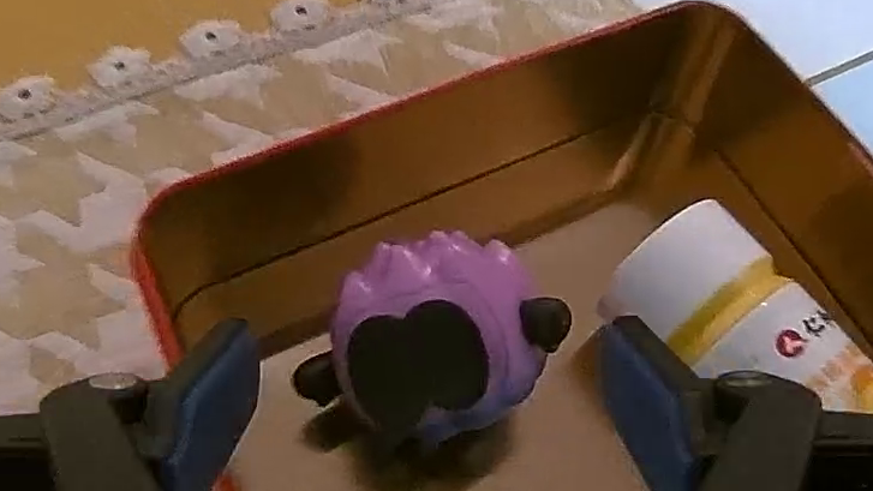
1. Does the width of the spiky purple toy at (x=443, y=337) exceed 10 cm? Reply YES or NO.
NO
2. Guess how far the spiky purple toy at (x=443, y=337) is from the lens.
approx. 191 mm
